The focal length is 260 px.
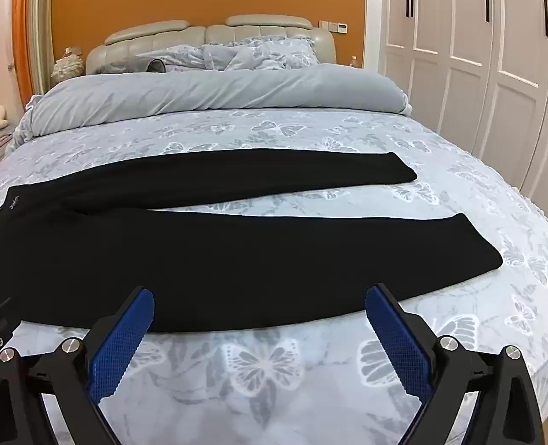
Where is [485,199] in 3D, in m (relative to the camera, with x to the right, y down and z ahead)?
(0.459, -0.046, 0.441)

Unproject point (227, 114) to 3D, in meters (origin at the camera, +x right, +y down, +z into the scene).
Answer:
(-0.153, -0.361, 0.832)

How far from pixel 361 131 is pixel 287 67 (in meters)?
0.782

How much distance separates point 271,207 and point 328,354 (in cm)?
23.4

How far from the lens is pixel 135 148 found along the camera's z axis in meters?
0.593

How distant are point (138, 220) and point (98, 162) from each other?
33.5 centimetres

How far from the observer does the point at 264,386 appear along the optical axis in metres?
0.190

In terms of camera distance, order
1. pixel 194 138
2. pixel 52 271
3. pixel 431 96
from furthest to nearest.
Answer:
pixel 431 96
pixel 194 138
pixel 52 271

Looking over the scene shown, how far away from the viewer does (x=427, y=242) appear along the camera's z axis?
32.2 cm

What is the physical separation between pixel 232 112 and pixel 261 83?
0.161 meters

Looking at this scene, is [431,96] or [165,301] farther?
[431,96]

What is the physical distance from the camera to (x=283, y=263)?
0.294 m

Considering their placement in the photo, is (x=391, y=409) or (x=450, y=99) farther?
(x=450, y=99)

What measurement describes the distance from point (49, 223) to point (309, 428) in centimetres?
44.6

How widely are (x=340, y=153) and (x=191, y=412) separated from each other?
0.514m

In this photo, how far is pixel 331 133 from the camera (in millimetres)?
679

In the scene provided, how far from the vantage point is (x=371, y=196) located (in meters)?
0.425

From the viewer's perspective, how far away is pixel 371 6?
1.602m

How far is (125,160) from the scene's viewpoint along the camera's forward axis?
43.5 cm

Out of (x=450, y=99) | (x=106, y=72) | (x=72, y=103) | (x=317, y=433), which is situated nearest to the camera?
(x=317, y=433)

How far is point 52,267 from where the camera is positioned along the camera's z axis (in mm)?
257

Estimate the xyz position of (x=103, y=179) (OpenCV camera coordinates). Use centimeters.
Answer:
(-28.9, -7.2, 38.2)

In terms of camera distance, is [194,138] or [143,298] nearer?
[143,298]
